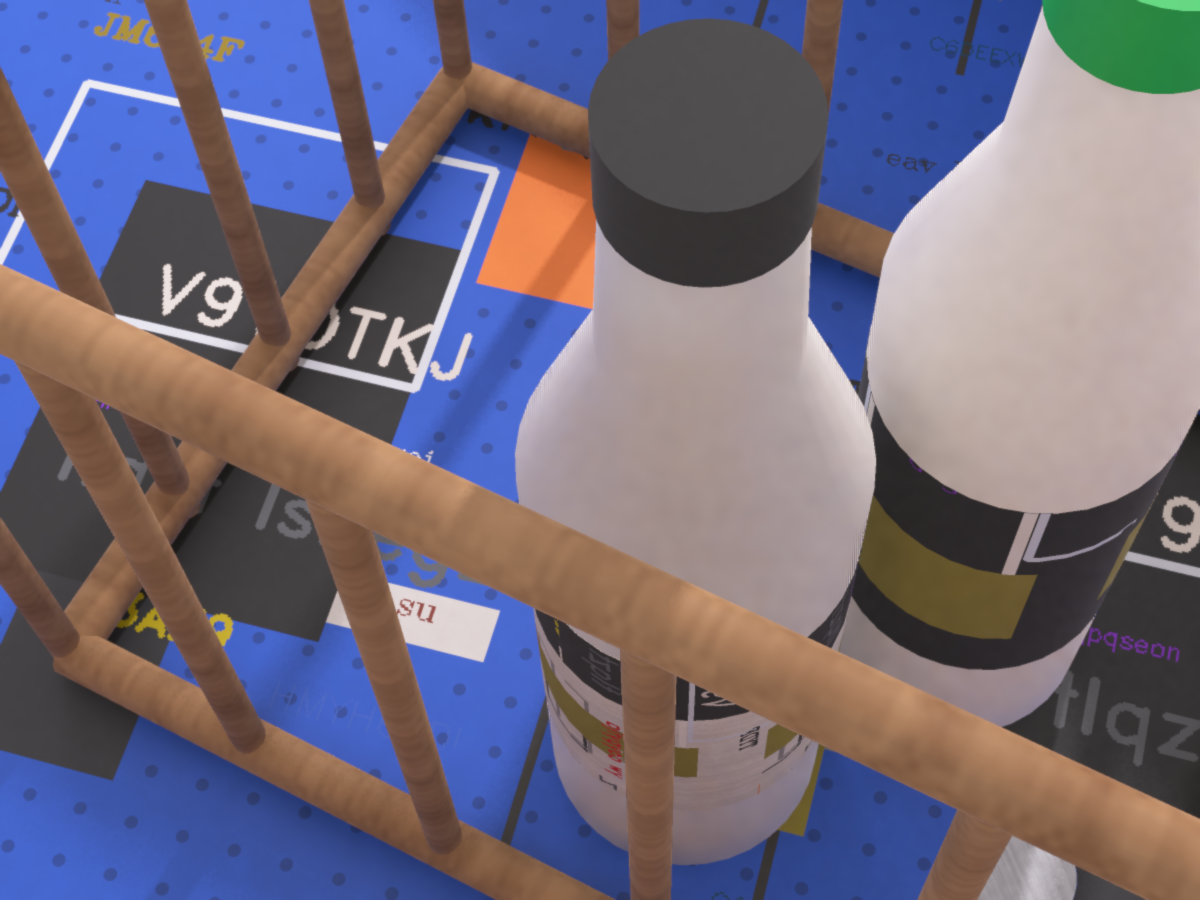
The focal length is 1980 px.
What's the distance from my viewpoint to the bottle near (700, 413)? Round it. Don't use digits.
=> twenty-eight centimetres
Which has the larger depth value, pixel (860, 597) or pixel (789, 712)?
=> pixel (860, 597)
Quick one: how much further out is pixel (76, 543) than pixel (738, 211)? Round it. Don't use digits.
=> twenty-four centimetres
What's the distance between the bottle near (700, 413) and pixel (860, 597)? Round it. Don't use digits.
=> fourteen centimetres
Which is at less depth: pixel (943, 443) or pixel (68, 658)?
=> pixel (943, 443)
